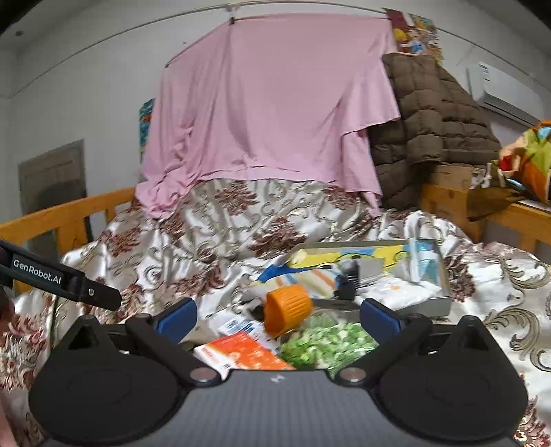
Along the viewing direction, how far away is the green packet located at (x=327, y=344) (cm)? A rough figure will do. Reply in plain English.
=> From the viewpoint of this photo, the green packet located at (x=327, y=344) is 29 cm away.
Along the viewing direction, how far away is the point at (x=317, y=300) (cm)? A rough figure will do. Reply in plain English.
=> From the viewpoint of this photo, the point at (x=317, y=300) is 40 cm away.
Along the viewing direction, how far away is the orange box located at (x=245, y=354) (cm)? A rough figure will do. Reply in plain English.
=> From the viewpoint of this photo, the orange box located at (x=245, y=354) is 28 cm away.
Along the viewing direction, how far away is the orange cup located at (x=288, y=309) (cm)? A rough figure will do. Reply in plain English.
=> From the viewpoint of this photo, the orange cup located at (x=288, y=309) is 29 cm away.
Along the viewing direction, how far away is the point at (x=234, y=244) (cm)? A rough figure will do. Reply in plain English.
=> From the viewpoint of this photo, the point at (x=234, y=244) is 70 cm away.
